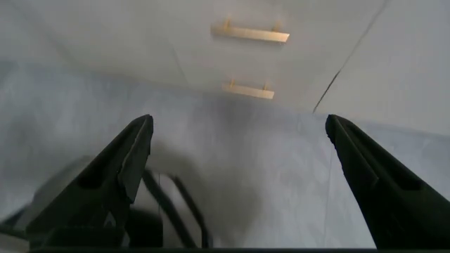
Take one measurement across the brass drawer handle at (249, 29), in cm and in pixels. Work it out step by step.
True size ≈ 14.2 cm
Edges: (212, 26), (289, 34)
Size in pixels = sqrt((289 - 212)^2 + (34 - 26)^2) = 77 px
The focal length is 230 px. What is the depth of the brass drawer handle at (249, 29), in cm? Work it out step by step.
Depth = focal length * true size / size in pixels = 230 * 14.2 / 77 = 42.4 cm
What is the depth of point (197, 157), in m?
0.790
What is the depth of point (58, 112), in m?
0.915
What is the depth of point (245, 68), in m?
0.532
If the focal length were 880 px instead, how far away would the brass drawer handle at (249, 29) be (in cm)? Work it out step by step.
Depth = focal length * true size / size in pixels = 880 * 14.2 / 77 = 162.3 cm
